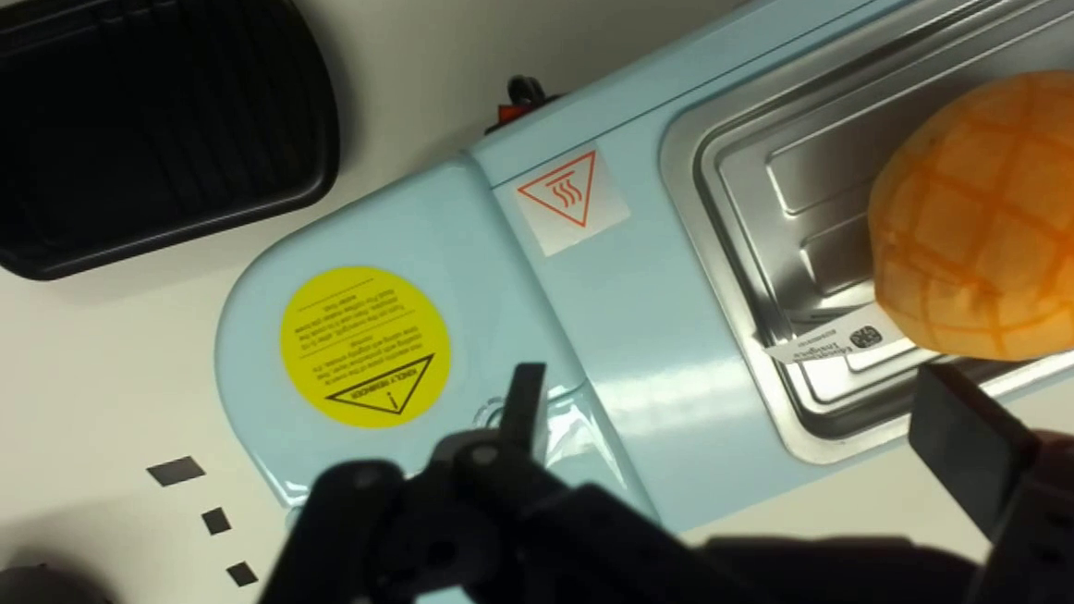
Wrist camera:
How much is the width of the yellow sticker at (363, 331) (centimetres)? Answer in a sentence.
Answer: To grasp the yellow sticker at (363, 331), the gripper must open about 6.4 cm.
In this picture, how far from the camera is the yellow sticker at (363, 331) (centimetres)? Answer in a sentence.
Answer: The depth of the yellow sticker at (363, 331) is 25.4 cm.
